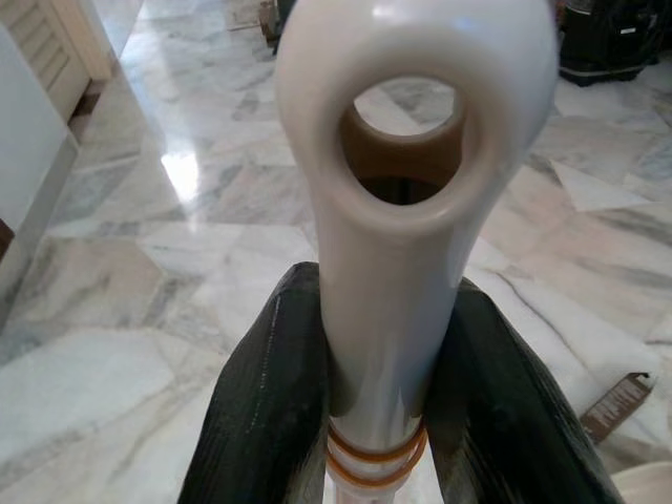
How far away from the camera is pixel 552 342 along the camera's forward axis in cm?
88.6

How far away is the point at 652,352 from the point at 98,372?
3.800ft

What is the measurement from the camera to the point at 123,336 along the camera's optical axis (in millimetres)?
981

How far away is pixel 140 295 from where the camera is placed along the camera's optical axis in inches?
41.96

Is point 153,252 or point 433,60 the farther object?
point 153,252

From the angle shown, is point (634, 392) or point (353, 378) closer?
point (353, 378)

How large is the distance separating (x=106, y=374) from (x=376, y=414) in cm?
101.0

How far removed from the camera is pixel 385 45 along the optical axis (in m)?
0.067

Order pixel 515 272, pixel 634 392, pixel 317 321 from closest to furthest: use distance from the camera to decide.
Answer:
pixel 317 321, pixel 634 392, pixel 515 272

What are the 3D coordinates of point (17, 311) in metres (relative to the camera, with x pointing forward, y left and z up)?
(1.058, 0.809, -0.151)

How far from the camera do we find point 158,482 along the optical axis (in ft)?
2.516

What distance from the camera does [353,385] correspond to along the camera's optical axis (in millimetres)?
73

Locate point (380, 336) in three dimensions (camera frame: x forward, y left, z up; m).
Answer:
(0.064, -0.006, -0.013)

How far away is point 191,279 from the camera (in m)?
1.090

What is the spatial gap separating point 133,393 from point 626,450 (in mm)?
940

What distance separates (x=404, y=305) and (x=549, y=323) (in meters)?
0.972

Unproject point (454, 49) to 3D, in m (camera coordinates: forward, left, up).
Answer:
(0.066, -0.018, 0.031)

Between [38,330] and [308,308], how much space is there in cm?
119.9

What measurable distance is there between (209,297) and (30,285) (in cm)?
50.5

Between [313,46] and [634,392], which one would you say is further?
[634,392]

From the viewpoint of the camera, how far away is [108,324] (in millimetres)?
1006

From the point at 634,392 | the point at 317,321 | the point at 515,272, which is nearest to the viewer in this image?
the point at 317,321

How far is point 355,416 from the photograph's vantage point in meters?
0.079
